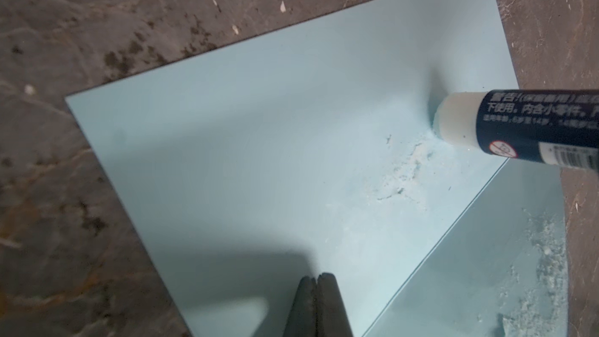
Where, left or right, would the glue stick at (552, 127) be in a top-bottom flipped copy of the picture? Right.
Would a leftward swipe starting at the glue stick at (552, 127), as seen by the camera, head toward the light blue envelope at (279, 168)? Yes.
